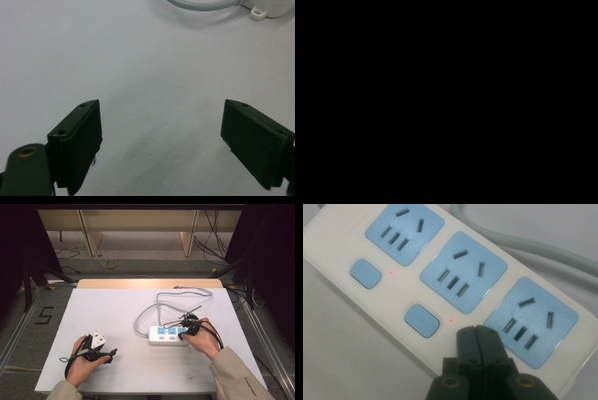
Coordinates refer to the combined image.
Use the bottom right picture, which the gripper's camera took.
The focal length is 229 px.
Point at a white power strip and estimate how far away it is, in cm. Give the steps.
Pixel: (458, 272)
Endpoints: (407, 349), (486, 240)
Apparent size = √((486 − 407)² + (349 − 240)²) = 135 px
Real size ≈ 7.0 cm
Distance from the camera = focal length × real size / apparent size = 229 × 7.0 / 135 = 11.9 cm
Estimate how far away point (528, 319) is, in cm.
11.0
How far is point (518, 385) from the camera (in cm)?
6.9
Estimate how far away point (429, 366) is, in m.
0.113
